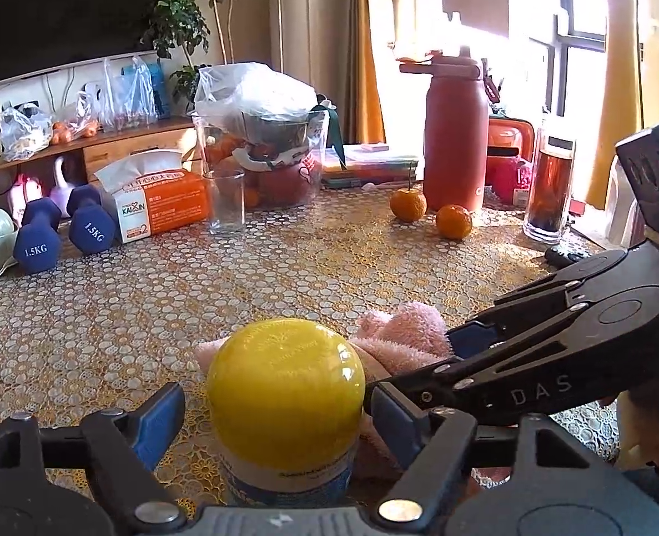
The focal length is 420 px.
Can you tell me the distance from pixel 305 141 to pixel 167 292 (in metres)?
0.324

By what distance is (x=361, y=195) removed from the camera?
68.1 cm

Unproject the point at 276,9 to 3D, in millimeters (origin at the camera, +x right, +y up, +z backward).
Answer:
(-198, 1151, -1576)

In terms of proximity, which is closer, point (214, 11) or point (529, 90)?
point (214, 11)

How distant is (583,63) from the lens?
221.7 cm

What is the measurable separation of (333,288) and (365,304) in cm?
4.1

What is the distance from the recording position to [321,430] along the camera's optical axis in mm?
124

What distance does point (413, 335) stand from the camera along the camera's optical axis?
0.691 feet

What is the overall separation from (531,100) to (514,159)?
2.163 m

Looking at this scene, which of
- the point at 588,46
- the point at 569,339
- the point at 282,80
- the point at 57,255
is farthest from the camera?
the point at 588,46

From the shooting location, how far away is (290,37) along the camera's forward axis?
161.7 centimetres

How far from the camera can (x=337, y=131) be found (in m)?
0.580

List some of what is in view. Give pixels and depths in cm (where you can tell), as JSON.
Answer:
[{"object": "empty glass", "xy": [227, 201]}, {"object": "orange tissue box", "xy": [156, 204], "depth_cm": 50.2}, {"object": "container", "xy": [284, 392], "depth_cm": 12.3}, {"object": "towel", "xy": [401, 331], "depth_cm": 21.5}, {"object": "patterned tablecloth", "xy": [229, 281], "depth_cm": 41.5}, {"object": "red bottle", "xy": [454, 143], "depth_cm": 57.4}]

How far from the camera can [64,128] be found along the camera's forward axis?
1.396 m

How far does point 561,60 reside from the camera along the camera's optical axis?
229.6 cm

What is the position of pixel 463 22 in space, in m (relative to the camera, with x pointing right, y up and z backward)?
(0.855, 1.483, -2.115)

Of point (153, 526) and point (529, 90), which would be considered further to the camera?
point (529, 90)

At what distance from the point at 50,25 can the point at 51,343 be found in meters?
1.727
